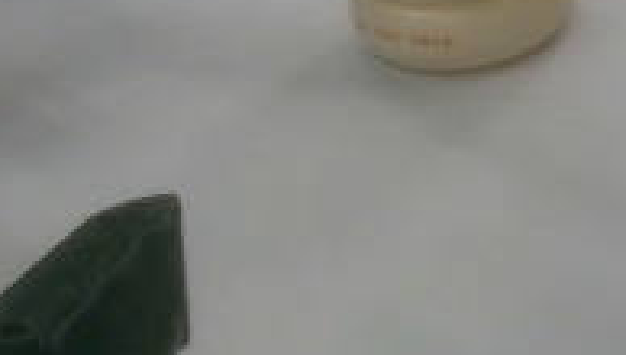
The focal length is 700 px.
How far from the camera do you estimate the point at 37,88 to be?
14.60 inches

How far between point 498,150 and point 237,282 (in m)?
0.105

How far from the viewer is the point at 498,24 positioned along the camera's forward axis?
28.0cm

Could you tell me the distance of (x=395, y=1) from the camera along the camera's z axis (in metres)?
0.287

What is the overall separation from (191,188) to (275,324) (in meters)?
0.082

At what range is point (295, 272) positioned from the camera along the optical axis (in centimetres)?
22.7

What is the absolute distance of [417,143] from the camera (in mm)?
267

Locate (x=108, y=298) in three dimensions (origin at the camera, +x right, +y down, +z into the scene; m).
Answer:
(-0.021, 0.013, 0.076)

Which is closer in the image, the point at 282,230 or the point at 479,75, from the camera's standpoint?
the point at 282,230

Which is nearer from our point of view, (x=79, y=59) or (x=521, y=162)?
(x=521, y=162)

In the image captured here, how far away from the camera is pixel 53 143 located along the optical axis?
325 millimetres

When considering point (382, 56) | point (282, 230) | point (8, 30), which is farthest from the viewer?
point (8, 30)

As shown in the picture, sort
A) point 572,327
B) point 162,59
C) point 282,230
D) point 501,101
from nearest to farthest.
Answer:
1. point 572,327
2. point 282,230
3. point 501,101
4. point 162,59

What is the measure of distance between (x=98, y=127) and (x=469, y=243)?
0.186 metres

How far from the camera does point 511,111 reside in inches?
10.61

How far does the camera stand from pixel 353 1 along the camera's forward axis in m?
0.313

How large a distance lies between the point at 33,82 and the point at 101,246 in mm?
322

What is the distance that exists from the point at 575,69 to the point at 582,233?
0.098 m

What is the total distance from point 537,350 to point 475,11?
0.482ft

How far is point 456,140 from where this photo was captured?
263 mm

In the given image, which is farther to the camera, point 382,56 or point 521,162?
point 382,56

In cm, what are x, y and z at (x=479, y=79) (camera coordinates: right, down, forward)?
(7.1, -4.2, 29.1)

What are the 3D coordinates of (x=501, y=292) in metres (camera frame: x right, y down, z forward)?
(0.056, 0.034, 0.202)
